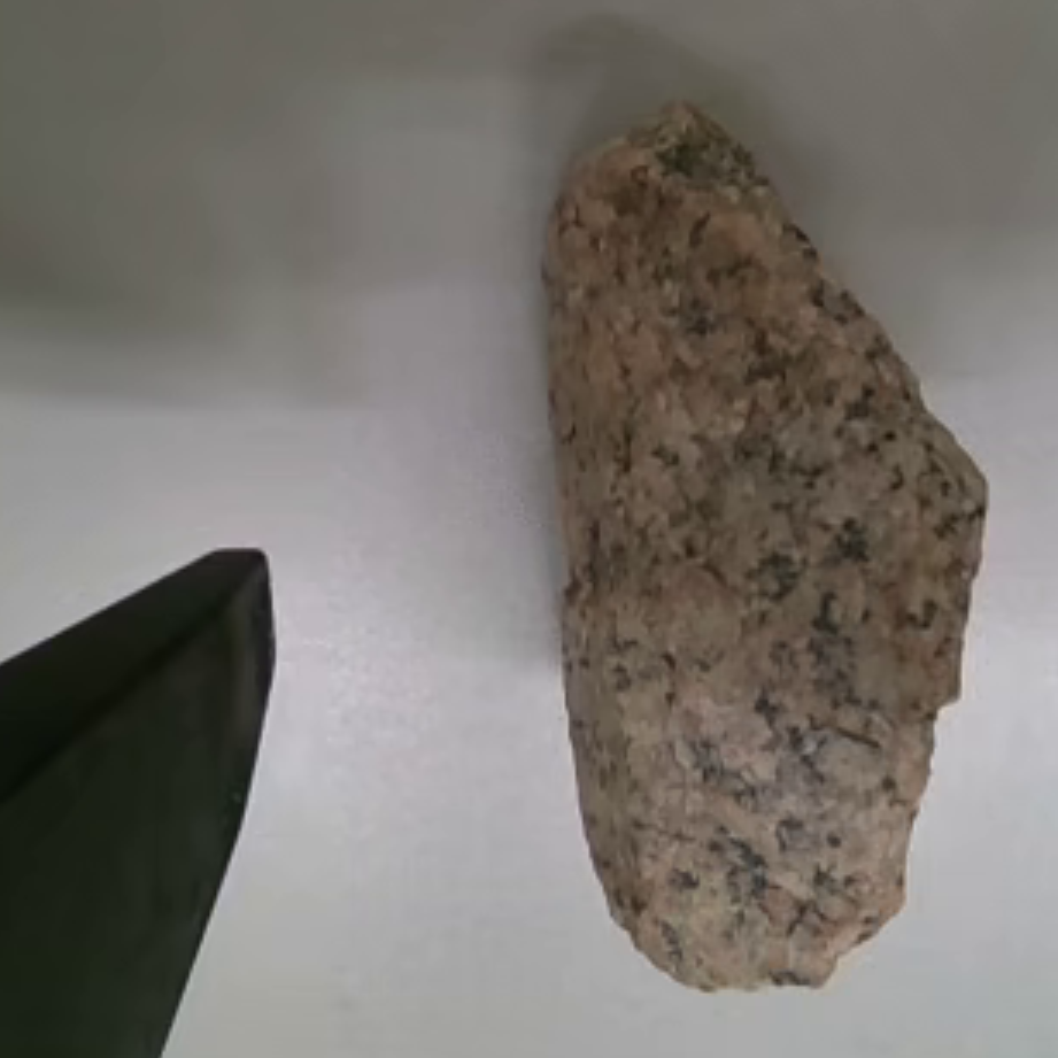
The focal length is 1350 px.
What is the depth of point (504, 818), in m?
0.150
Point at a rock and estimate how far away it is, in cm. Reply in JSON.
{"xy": [756, 556], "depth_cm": 10.8}
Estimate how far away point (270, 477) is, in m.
0.136
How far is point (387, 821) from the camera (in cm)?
14.9
